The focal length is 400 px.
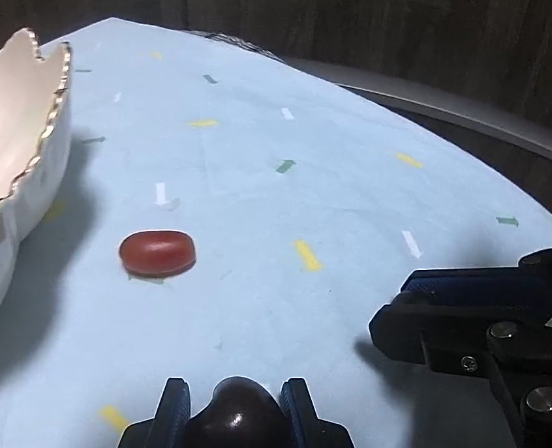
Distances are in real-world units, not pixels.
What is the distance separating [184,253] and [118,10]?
1.260 ft

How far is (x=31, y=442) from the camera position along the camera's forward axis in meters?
0.102

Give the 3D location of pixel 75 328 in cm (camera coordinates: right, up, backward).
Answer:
(-7.6, -3.8, -13.4)

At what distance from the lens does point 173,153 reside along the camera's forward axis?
0.683 feet

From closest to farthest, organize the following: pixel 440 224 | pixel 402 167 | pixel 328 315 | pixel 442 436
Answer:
1. pixel 442 436
2. pixel 328 315
3. pixel 440 224
4. pixel 402 167

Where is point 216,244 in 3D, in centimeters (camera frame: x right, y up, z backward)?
(-2.5, -0.8, -16.6)

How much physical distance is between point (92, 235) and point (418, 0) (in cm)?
36.8

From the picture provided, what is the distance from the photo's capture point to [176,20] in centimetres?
39.9

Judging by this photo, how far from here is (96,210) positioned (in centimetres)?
17.7

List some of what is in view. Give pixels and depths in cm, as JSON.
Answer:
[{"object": "white scalloped bowl", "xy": [5, 250], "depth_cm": 10.1}, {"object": "dark purple plum", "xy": [237, 433], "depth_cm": 9.3}, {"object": "red oval fruit", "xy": [156, 252], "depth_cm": 14.9}]

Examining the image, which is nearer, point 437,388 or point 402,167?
point 437,388

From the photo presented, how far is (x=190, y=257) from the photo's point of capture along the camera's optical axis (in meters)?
0.154

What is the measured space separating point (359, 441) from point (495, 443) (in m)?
0.053

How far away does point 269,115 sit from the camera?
9.26 inches

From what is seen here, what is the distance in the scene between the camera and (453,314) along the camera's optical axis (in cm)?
10.0

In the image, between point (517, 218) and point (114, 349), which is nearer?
point (114, 349)

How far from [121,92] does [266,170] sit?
13.3 centimetres

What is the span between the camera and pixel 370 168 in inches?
8.12
